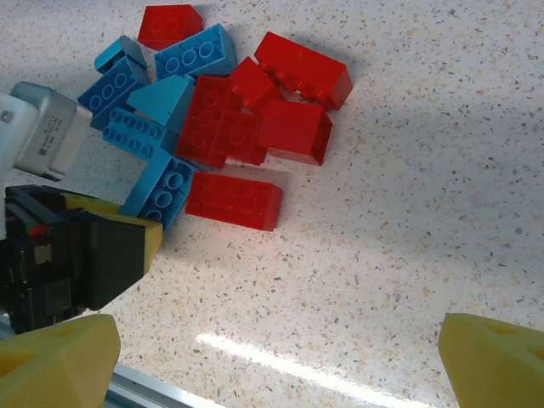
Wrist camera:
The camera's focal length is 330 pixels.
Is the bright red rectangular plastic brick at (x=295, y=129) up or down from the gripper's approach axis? It's up.
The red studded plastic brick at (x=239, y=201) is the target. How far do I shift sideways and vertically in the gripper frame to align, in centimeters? Go 2.5 cm left and 2.5 cm down.
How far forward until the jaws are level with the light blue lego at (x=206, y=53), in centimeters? 21.8 cm from the fingertips.
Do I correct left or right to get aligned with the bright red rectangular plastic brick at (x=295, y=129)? right
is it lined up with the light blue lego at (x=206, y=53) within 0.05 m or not no
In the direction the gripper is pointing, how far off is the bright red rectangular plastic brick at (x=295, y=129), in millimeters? Something like 142 mm.
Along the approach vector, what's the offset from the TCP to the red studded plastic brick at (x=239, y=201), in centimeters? Something like 13.7 cm.
